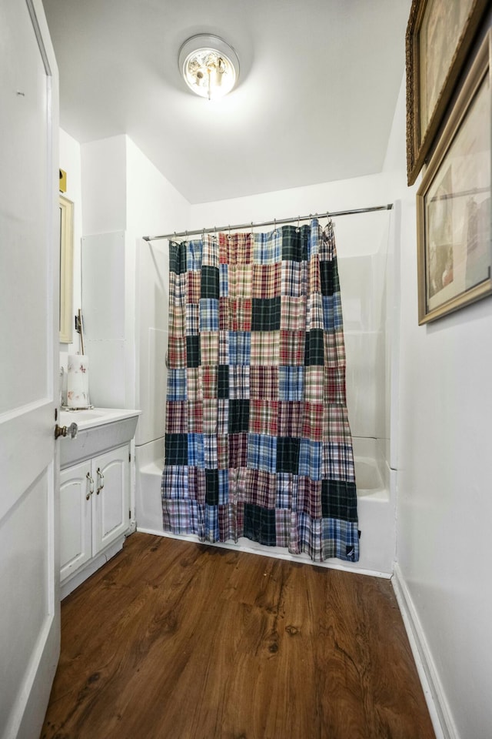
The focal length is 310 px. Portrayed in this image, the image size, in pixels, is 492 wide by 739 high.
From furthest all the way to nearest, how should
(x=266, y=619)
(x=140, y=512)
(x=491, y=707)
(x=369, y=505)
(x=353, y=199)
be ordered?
1. (x=353, y=199)
2. (x=140, y=512)
3. (x=369, y=505)
4. (x=266, y=619)
5. (x=491, y=707)

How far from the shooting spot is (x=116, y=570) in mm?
1637

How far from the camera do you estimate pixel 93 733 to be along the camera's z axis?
0.90 metres

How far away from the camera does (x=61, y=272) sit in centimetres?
185

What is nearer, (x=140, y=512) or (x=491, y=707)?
(x=491, y=707)

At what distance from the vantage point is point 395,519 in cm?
157

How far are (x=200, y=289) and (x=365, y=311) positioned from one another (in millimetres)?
1303

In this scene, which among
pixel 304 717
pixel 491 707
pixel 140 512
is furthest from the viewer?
pixel 140 512

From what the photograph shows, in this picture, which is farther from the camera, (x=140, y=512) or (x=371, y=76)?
(x=140, y=512)

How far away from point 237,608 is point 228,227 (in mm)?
2001

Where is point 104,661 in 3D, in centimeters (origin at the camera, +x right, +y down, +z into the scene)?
(-51, 106, 112)

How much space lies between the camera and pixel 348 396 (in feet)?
8.06

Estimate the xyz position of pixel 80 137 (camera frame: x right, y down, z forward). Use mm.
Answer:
(-1058, -1480, 1975)

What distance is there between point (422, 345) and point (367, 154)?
5.30ft

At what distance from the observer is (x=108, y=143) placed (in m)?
1.98

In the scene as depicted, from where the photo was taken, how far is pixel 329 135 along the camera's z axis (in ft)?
6.30

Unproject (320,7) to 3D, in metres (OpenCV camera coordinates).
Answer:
(0.30, -1.45, 1.24)

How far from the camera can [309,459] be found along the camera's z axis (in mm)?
1671

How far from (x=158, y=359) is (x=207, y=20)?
5.78ft

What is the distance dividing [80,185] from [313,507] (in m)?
2.45

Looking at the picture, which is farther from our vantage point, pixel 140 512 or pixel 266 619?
pixel 140 512

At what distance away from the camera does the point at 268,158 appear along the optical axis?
2154 mm

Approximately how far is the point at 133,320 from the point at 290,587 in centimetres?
175
